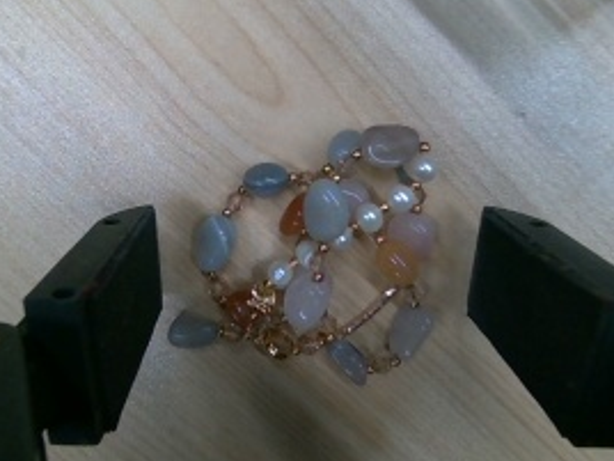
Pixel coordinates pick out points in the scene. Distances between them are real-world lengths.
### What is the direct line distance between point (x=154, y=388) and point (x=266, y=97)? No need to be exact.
0.07 meters

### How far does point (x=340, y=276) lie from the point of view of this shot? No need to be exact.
0.11 meters

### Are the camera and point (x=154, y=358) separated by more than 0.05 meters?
yes

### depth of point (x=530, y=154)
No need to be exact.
0.11 meters

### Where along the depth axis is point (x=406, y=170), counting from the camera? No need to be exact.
0.10 meters

